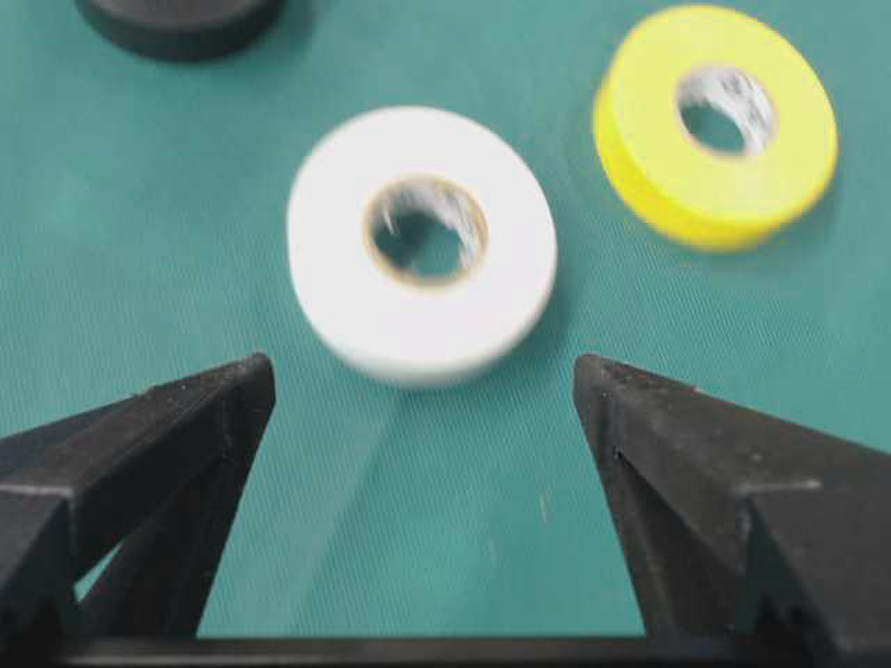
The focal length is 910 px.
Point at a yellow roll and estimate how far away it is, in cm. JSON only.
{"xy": [655, 155], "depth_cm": 28.0}
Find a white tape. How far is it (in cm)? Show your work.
Pixel: (515, 256)
Endpoints: (421, 107), (421, 383)
Size in the image = 383 - 107 = 276 px
True size: about 8.4 cm
Distance from the camera = focal length * true size / size in the image = 910 * 8.4 / 276 = 27.7 cm
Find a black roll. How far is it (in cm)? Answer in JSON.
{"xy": [174, 21], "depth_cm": 26.8}
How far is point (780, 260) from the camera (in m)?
0.297
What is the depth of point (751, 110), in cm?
30.0
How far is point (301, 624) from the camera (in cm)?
23.7
